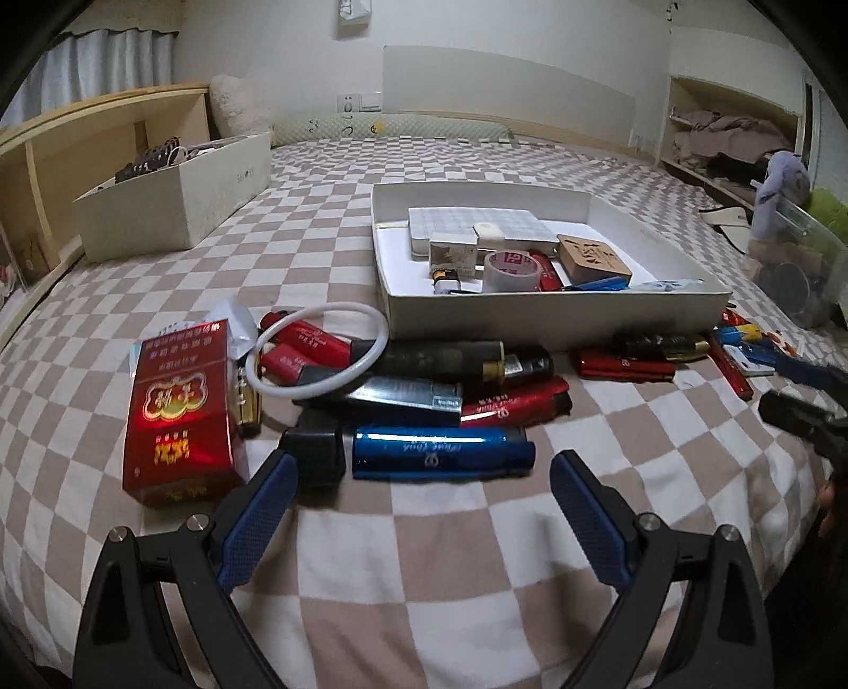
If a gripper meant to grasp the rightmost of the blue lighter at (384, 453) or the red cigarette pack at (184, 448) in the image slipped onto the other one, which did it end up grasping? -> the red cigarette pack
If the gripper were lined up over the red cigarette pack but meant to reach the blue lighter, which way should it shift in the image, right or left? -> right
